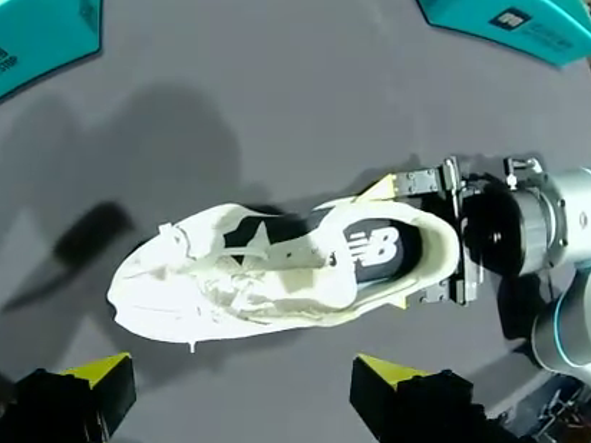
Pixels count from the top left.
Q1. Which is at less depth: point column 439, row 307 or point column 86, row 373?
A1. point column 86, row 373

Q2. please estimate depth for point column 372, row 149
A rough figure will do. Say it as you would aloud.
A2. three hundred two millimetres

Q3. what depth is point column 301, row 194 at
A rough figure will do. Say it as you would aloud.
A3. two hundred ninety-two millimetres

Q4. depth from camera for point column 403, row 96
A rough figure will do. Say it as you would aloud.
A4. three hundred six millimetres

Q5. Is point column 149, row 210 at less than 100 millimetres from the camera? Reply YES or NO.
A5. NO

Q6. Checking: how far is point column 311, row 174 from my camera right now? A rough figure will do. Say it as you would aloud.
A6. two hundred ninety-two millimetres

